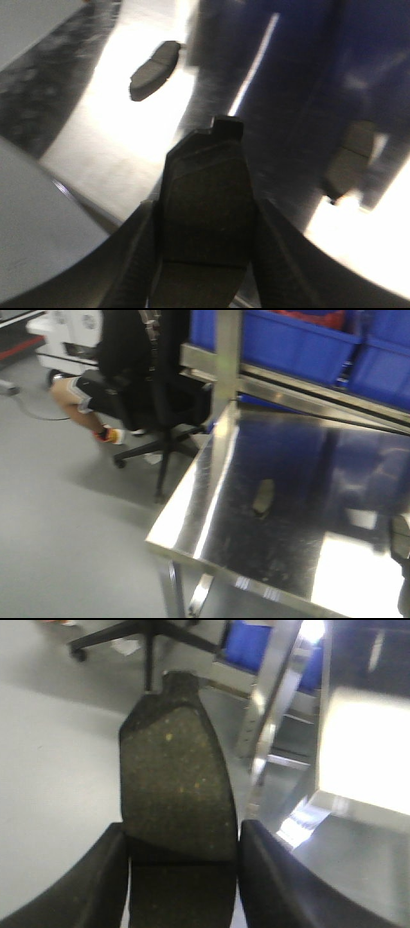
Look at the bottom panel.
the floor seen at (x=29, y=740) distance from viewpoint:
1.279 meters
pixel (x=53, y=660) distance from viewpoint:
1.466 meters
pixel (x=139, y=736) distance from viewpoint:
0.102 meters
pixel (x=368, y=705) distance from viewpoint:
0.468 meters
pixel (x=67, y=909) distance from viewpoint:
0.073 meters
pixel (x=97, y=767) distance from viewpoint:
1.261 meters
